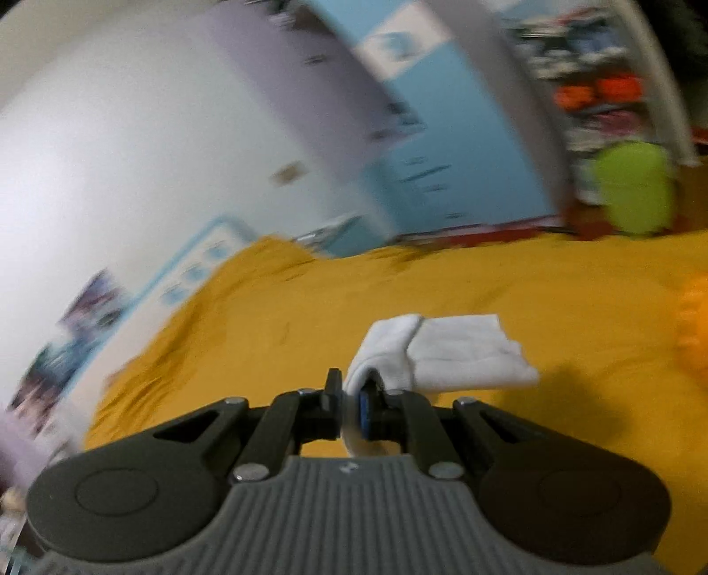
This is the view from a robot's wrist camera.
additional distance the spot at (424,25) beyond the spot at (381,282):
0.20 metres
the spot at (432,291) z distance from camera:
0.52 metres
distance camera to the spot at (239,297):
1.45 metres
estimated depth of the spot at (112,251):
1.54 metres
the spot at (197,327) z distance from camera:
1.46 metres
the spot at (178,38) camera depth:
1.42 metres
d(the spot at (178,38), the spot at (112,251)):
1.41 metres
